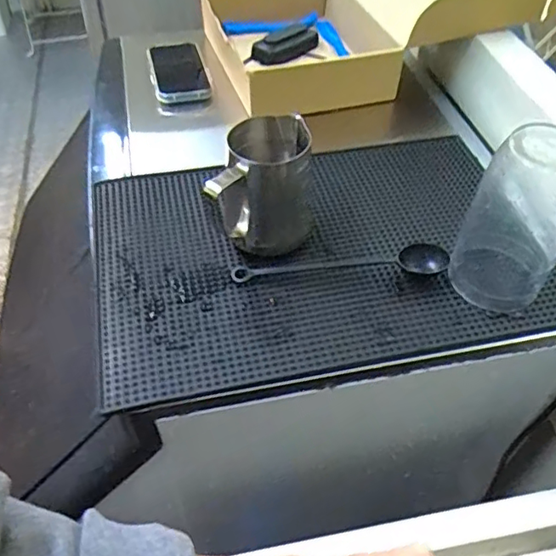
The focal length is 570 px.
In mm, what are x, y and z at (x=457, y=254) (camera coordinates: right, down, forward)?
(168, -22, 531)

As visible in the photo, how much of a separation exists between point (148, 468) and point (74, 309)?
0.771 ft

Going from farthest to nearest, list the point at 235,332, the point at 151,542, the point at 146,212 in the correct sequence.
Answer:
the point at 146,212 → the point at 235,332 → the point at 151,542

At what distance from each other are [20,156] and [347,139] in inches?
71.53

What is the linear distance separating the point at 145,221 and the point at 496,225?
0.35 meters

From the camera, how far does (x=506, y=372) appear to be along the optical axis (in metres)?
0.53

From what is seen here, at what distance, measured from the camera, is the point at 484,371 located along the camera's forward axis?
52.4 cm

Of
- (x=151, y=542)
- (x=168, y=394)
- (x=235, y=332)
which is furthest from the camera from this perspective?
(x=235, y=332)

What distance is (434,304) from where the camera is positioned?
20.97 inches

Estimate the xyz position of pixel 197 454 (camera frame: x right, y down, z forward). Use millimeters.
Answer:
(-74, 164, 525)

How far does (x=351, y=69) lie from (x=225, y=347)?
1.294ft

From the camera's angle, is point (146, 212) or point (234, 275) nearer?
point (234, 275)

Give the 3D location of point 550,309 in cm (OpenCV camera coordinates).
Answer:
(25.2, 2.9, 52.3)

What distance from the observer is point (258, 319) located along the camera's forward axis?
520mm

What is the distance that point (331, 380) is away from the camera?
0.48 meters

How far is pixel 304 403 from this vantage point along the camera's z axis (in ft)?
1.65

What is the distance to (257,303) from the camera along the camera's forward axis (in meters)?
0.53

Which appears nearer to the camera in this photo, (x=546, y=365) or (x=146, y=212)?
(x=546, y=365)

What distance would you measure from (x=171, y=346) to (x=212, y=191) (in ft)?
0.45

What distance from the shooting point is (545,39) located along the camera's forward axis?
218.3 centimetres

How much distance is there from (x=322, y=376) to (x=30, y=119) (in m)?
2.18

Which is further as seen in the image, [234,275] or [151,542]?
[234,275]

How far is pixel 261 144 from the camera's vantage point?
54.4 cm
